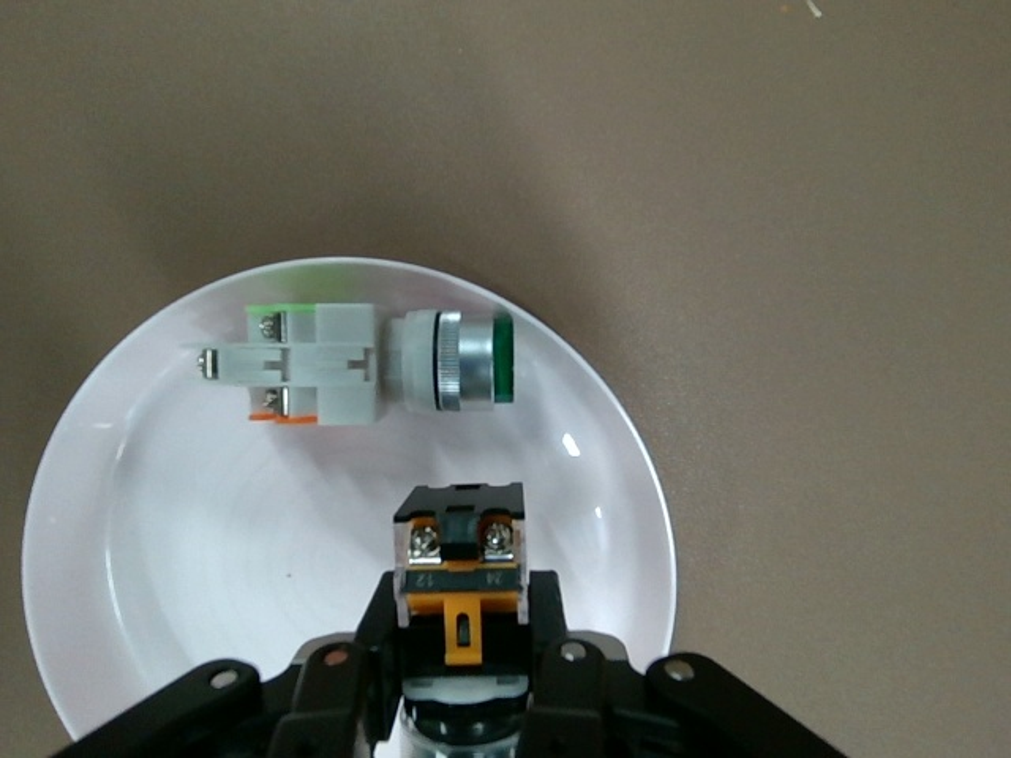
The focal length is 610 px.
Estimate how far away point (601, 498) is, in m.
0.18
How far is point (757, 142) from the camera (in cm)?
17.7
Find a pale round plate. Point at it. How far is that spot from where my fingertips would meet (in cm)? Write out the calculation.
Where the fingertips would meet: at (468, 603), depth ≈ 16.4 cm
Pale round plate: at (195, 532), depth ≈ 18.3 cm
Forward = object depth - fingertip depth = 18.3 - 16.4 = 1.9 cm
Right of the fingertips ≈ -8.4 cm
Down from the fingertips ≈ -1.4 cm
Distance = √(forward² + right² + down²) = √(1.9² + (-8.4)² + (-1.4)²) = 8.7 cm
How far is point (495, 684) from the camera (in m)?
0.12
